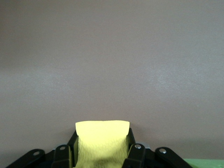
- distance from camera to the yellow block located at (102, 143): 12.8 cm.
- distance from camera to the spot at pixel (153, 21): 23.6 cm.
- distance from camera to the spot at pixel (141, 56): 22.3 cm.
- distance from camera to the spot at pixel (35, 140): 19.8 cm.
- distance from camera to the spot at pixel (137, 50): 22.5 cm.
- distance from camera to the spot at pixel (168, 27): 23.3 cm.
